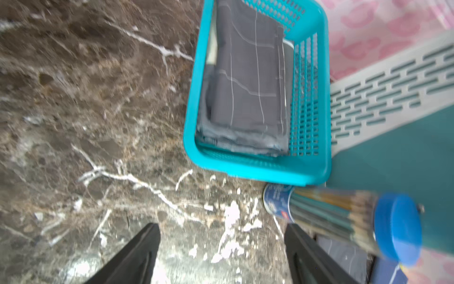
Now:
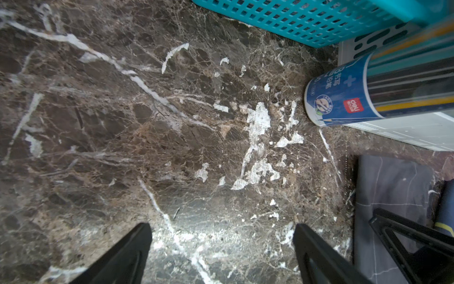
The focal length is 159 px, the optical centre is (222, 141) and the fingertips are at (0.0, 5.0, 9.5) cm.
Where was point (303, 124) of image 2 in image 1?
[262, 213]
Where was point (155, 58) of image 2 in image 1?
[173, 182]
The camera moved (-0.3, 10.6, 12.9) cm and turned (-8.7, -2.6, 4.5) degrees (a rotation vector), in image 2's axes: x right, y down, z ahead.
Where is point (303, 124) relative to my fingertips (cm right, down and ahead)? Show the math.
In image 1: (262, 213)
Lens distortion: small, but non-square pixels can throw off triangulation
Estimated depth ≈ 22.0 cm
Right of the camera = (x − centre x) × depth / focal length = (303 − 222) × 22.0 / 159 = 11.2 cm
Down from the camera = (y − centre y) × depth / focal length = (124 − 141) × 22.0 / 159 = -2.4 cm
Offset = (right, down, depth) − fingertips = (11.2, -2.4, 22.0) − (0.0, 5.0, 9.5) = (11.2, -7.4, 12.5) cm
Between the fingers? no
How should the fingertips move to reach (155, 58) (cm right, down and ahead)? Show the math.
In image 1: (173, 182)
Lens distortion: small, but non-square pixels can throw off triangulation
Estimated depth ≈ 15.7 cm
Right of the camera ≈ -6.6 cm
Down from the camera ≈ -7.7 cm
Offset = (right, down, depth) − fingertips = (-6.6, -7.7, 15.7) − (0.0, 5.0, 9.5) = (-6.6, -12.7, 6.2) cm
Between the fingers? no
